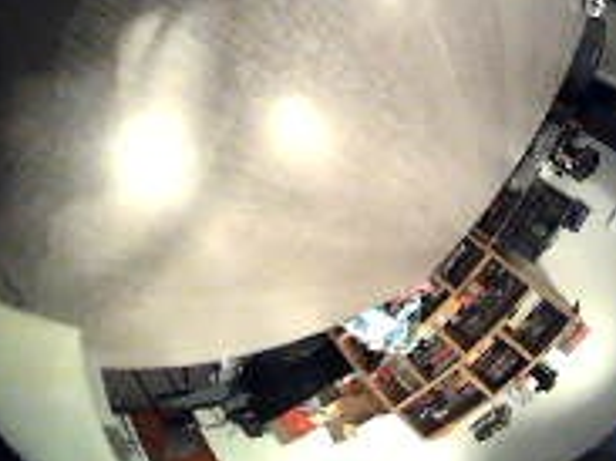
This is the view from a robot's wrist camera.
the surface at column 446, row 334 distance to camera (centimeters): 175.6
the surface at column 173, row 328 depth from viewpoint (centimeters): 16.5
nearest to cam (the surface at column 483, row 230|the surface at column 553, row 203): surface at column 553, row 203
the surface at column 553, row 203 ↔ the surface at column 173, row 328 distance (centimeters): 208.9
